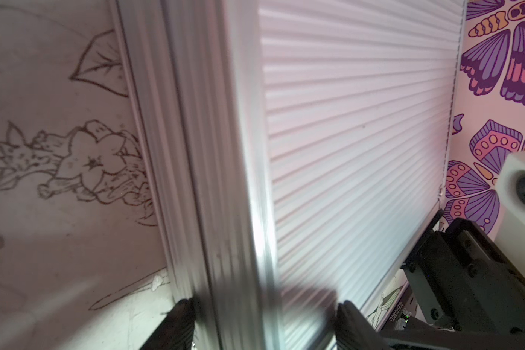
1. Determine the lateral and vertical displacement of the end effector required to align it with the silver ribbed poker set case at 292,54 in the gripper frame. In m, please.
Pointing the fingers straight at the silver ribbed poker set case at 292,54 calls for a shift of 0.005 m right and 0.084 m up.
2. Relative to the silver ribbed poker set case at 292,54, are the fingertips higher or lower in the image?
In the image, the fingertips appear lower than the silver ribbed poker set case at 292,54.
